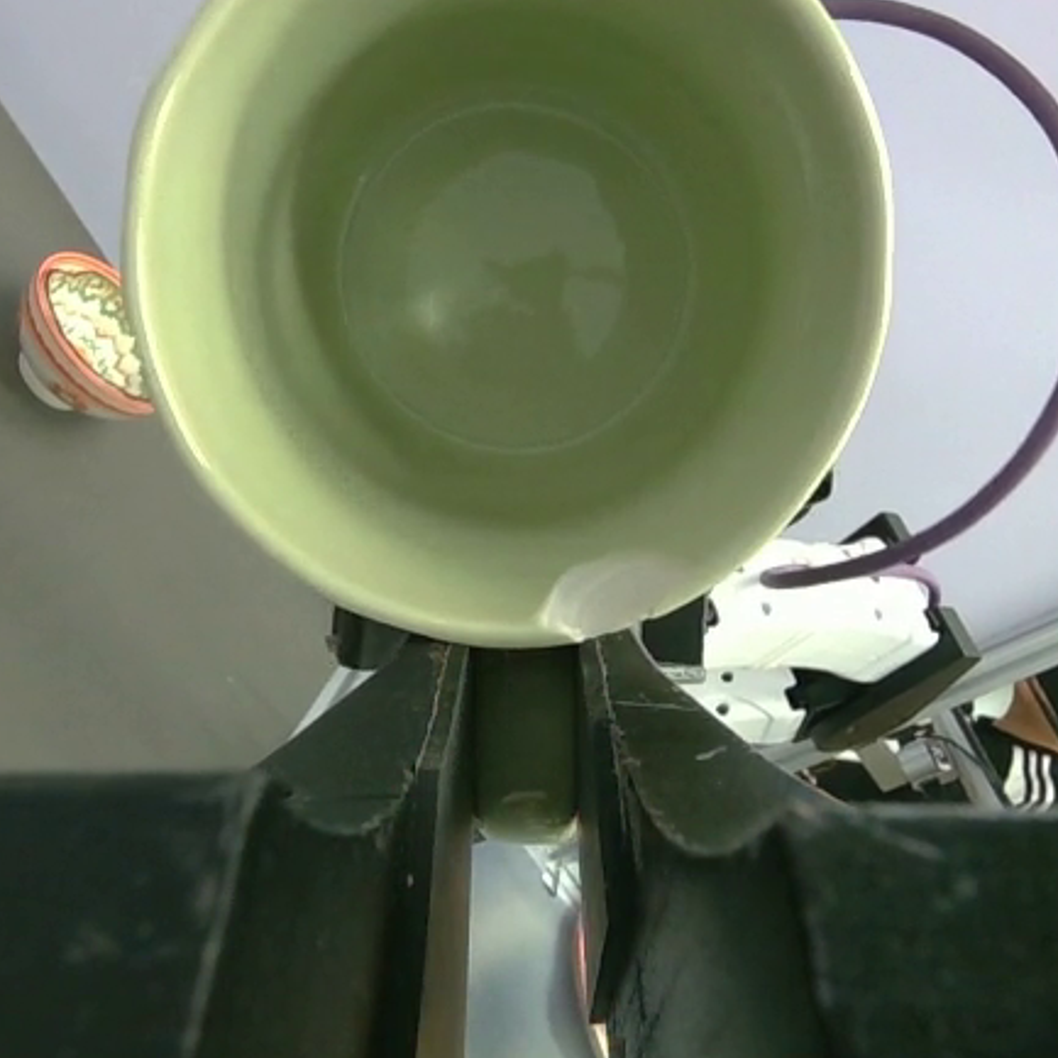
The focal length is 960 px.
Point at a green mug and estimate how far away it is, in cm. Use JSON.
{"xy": [511, 223], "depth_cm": 15.0}
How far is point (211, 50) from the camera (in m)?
0.108
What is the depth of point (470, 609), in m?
0.123
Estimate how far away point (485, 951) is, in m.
0.737
